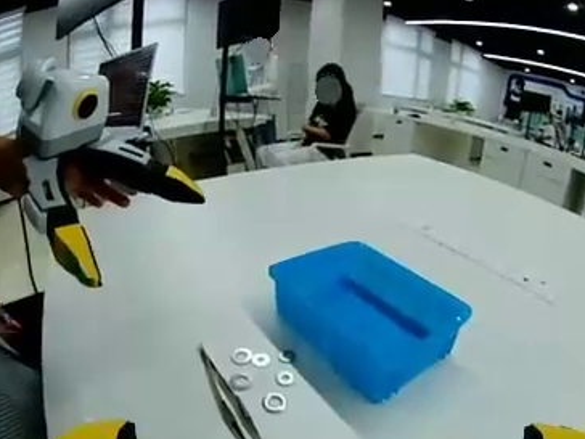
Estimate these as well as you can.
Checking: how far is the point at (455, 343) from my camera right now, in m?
It's 0.297 metres away.
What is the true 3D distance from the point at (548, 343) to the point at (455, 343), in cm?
I'd say 12.3 centimetres.
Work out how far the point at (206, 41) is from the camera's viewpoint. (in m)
Roughly 3.687 metres.
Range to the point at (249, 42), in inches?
The point at (249, 42) sits about 72.3 inches away.
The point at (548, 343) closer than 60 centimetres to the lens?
Yep.
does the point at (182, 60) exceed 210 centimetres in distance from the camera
Yep.
